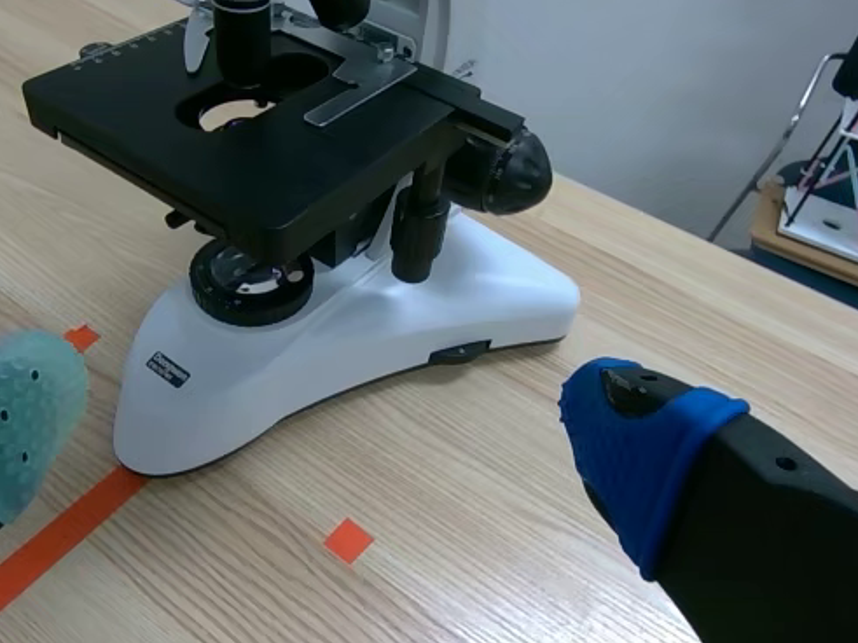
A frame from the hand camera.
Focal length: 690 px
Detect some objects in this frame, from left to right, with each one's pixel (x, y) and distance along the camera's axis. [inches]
1. orange tape square: [83, 338], 16.8 in
2. orange tape square: [348, 542], 14.0 in

